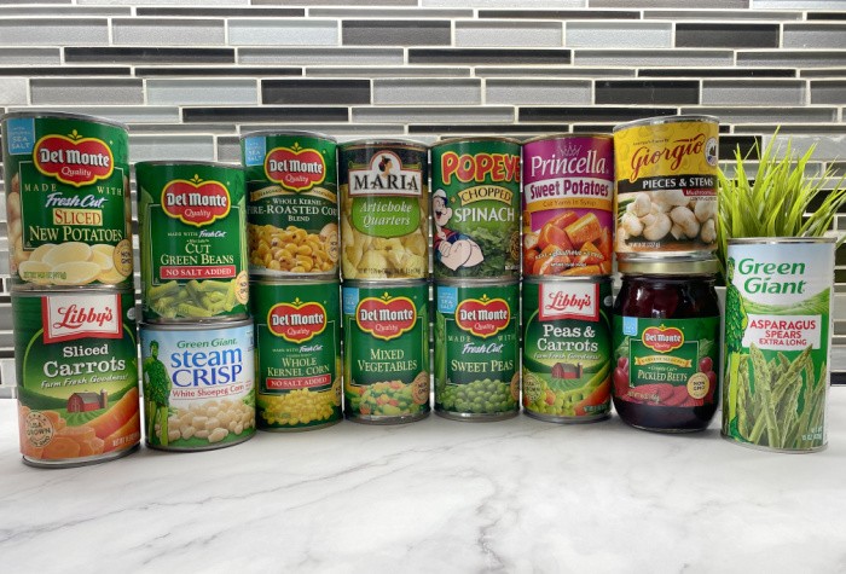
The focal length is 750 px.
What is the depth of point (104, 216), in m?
0.51
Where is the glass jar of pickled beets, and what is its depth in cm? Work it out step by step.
Position in the image: (666, 342)
Endpoints: (666, 255), (666, 432)
Size in pixels = 432 - 255 = 177 px
Actual size: about 12.9 cm
Distance from the camera = focal length * actual size / size in pixels = 750 * 12.9 / 177 = 54.7 cm
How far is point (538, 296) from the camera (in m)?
0.59
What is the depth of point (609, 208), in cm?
58.0
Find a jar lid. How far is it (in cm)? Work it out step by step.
Position in the image: (667, 264)
Endpoints: (616, 262), (719, 265)
Size in pixels = sqrt((719 - 616)^2 + (265 - 262)^2) = 103 px
Actual size: about 7.4 cm
Distance from the camera = focal length * actual size / size in pixels = 750 * 7.4 / 103 = 53.9 cm
